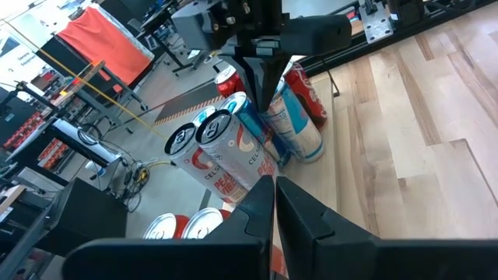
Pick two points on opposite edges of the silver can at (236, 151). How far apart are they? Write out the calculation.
Physical size: about 5.2 cm
Endpoints: (221, 165), (253, 137)
Size in the image = sqrt((253 - 221)^2 + (165 - 137)^2) = 43 px
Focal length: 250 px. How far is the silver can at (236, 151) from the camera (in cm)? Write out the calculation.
Depth = focal length * physical size / size in the image = 250 * 5.2 / 43 = 30.2 cm
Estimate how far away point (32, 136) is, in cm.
245.3
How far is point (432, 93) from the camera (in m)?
0.394
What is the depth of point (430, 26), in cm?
48.6
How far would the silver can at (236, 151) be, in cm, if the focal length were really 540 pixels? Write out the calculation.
Depth = focal length * physical size / size in the image = 540 * 5.2 / 43 = 65.3 cm
